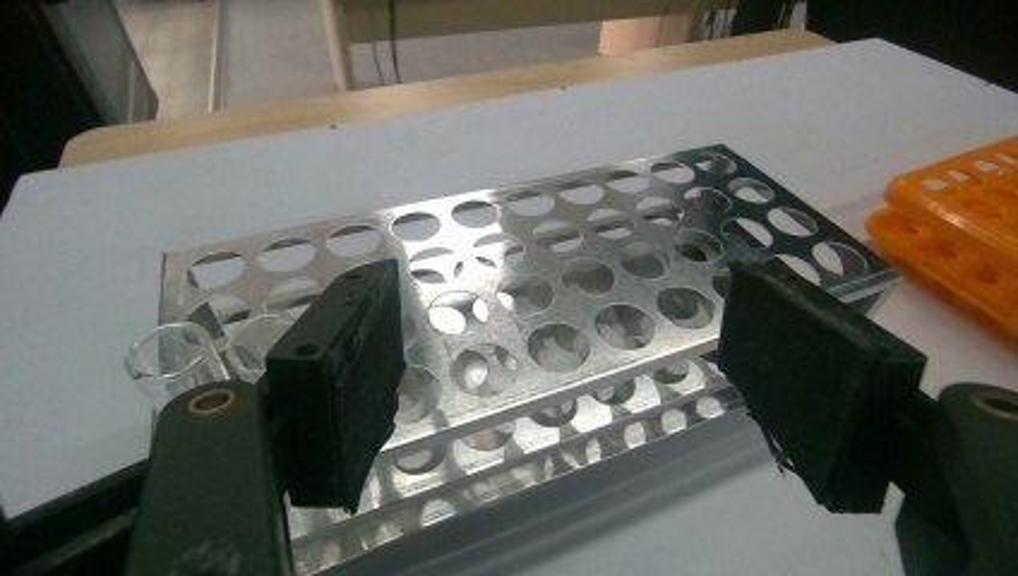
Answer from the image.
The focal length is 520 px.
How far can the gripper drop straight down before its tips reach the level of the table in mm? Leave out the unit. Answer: 117
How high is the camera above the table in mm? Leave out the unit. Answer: 197
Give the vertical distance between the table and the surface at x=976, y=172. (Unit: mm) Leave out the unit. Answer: 47
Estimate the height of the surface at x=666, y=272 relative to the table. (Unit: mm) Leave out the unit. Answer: 74
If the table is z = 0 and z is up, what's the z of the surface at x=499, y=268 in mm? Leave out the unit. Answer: 74
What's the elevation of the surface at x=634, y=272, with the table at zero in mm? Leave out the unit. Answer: 74
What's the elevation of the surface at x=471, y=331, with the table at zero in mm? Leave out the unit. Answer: 74
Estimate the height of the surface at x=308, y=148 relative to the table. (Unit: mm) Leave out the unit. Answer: 0
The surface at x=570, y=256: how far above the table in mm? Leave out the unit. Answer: 75
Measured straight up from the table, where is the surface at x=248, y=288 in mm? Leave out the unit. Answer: 75
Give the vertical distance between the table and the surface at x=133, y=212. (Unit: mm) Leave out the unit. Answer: 0
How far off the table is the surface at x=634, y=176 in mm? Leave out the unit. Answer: 71
